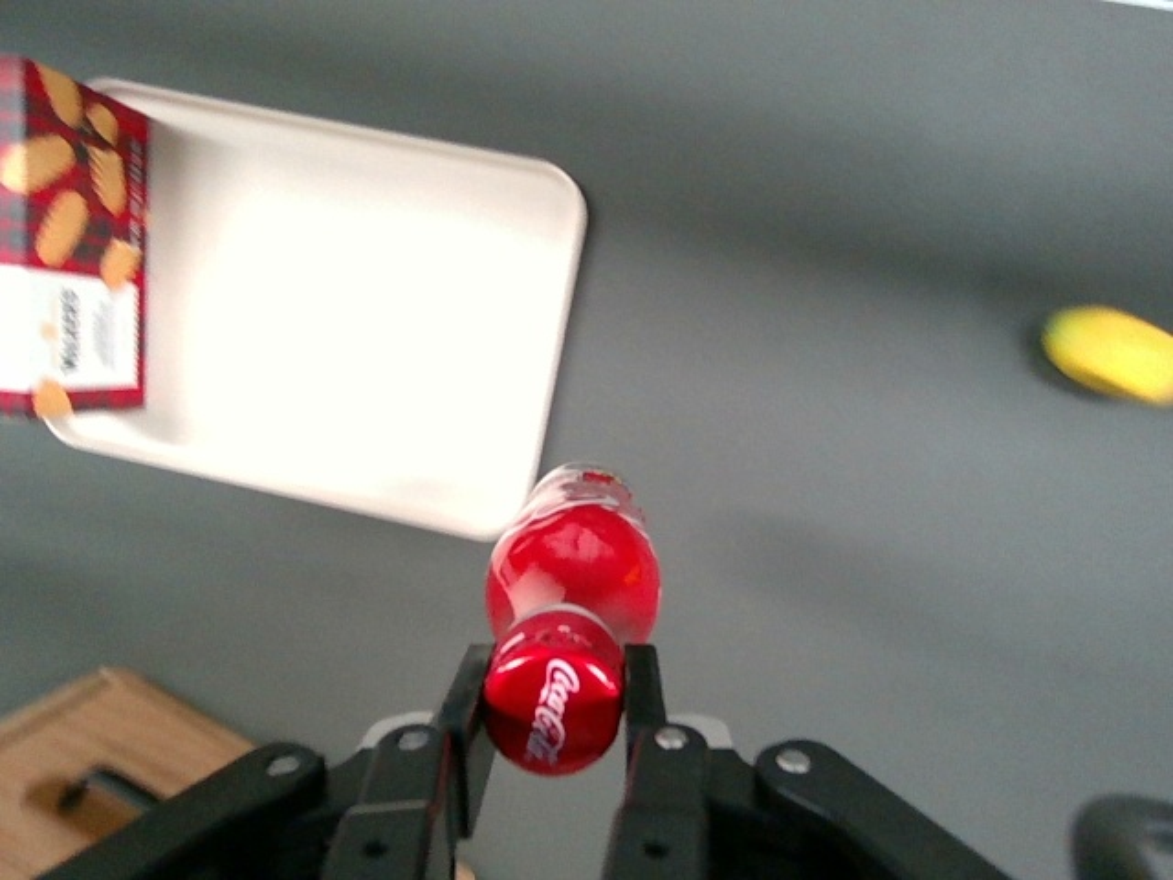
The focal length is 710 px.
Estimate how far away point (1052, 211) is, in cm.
47.1
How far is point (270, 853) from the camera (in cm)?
9.7
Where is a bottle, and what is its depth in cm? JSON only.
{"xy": [572, 585], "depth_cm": 17.0}
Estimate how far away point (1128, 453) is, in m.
0.486
